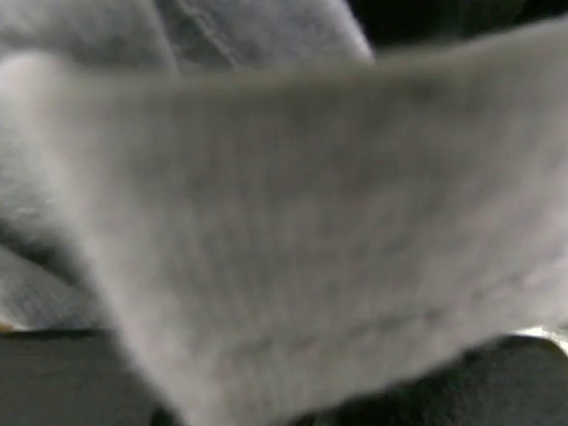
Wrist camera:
(1) What is the distance between the camera and point <7, 398>, in mm? Format: JSON
Solution: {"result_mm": 30}
(2) Does point <39, 380> sit beyond the 15 mm mark from the camera? Format: JSON
Solution: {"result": true}
(3) Quick one: depth of point <546, 369>, in mm? Format: JSON
Solution: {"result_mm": 32}
(4) What's the camera's distance to point <152, 395>, in mm? Format: JSON
Solution: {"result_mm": 32}
(5) In the actual world, point <7, 398> is how far from point <546, 369>, in mm? Format: JSON
Solution: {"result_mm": 46}
(6) distance from point <30, 365> to point <152, 395>, in mm? Format: JSON
Solution: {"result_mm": 11}
(7) What's the camera's distance to point <437, 421>, in mm? Format: JSON
Solution: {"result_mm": 29}
(8) Guess how far point <30, 365> is from the lens. (in mm) Format: JSON
Solution: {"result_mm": 32}
